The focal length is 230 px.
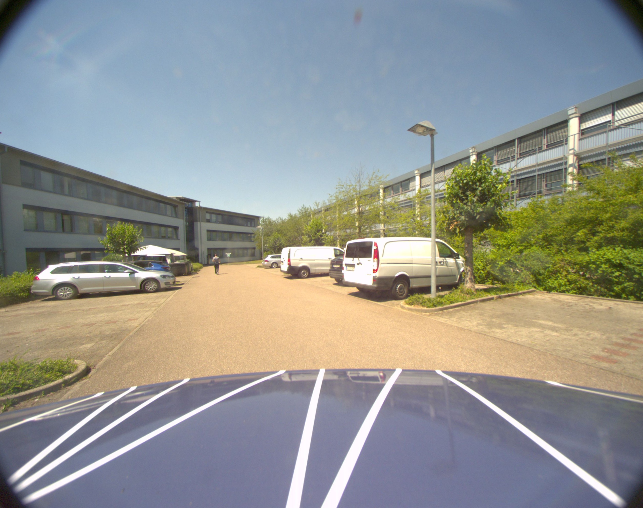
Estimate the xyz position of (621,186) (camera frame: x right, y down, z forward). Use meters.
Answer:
(8.35, -1.94, 6.31)

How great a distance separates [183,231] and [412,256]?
3708cm

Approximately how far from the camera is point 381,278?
631 centimetres

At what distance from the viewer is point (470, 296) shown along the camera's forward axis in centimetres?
634

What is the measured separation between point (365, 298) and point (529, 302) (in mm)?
4631

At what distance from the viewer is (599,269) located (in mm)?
6076

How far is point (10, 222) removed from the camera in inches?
623

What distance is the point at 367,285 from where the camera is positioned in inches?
254

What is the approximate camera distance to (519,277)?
8028 mm

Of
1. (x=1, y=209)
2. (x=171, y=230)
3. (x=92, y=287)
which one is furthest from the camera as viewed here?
(x=171, y=230)

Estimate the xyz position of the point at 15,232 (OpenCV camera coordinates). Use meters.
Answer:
(-21.83, -1.71, 16.03)

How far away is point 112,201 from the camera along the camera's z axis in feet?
77.6

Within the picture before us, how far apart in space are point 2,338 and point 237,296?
5.46m

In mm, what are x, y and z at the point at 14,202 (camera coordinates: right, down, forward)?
(-21866, -3850, 16008)

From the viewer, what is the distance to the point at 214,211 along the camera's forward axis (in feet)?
133

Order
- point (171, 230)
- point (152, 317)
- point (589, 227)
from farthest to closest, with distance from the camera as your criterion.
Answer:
point (171, 230)
point (589, 227)
point (152, 317)

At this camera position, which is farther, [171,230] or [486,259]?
[171,230]

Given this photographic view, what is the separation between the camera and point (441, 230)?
7.15 meters

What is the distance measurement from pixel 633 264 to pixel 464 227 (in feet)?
13.4

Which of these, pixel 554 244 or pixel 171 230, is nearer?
pixel 554 244

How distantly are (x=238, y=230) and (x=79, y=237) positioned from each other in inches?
1036

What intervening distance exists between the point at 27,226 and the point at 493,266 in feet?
97.8

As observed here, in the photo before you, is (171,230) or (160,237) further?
(171,230)
